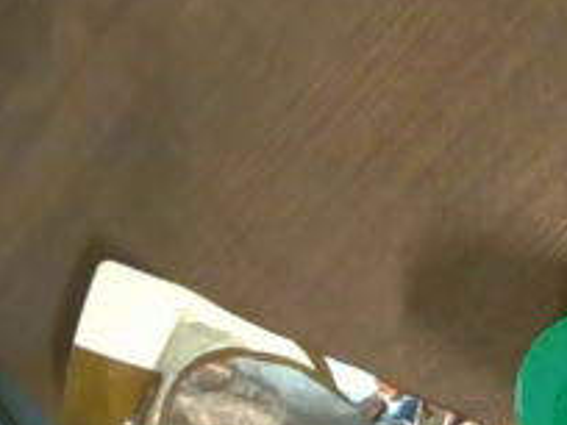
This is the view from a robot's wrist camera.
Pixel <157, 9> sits 476 millimeters from the camera.
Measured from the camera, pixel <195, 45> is 466 millimeters away.
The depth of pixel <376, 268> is 425 millimeters.
